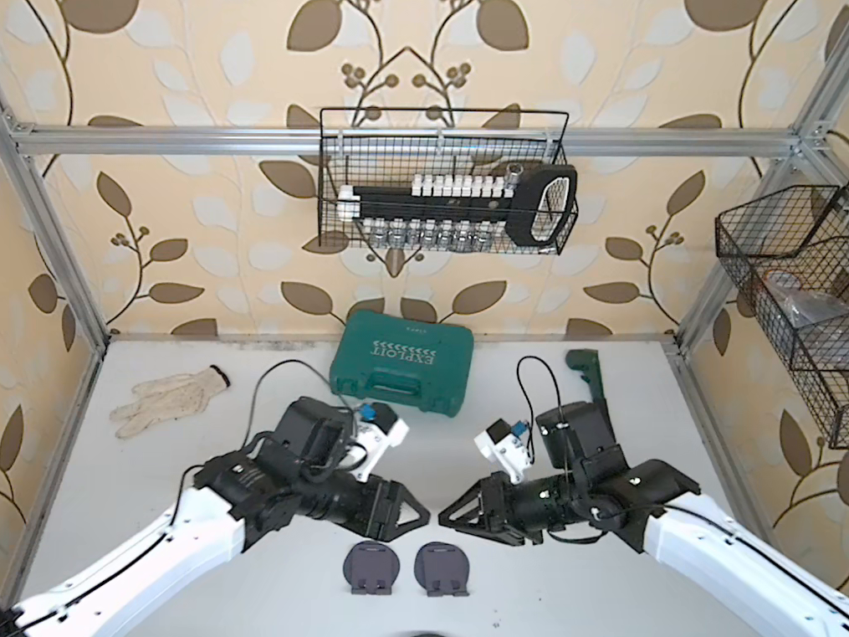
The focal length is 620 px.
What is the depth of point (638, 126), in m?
0.922
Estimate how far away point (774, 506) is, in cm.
102.1
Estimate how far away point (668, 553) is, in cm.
55.0
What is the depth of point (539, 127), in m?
0.920
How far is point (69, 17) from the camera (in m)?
0.821
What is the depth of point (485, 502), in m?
0.702
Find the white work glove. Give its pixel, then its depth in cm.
(176, 396), 112.7 cm
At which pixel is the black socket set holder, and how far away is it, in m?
(441, 211), 0.855 m
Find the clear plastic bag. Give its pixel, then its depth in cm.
(830, 333), 71.5 cm
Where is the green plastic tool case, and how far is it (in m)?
(375, 353), 1.135 m
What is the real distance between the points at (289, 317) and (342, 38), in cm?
52.4
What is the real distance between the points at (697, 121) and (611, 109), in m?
0.138
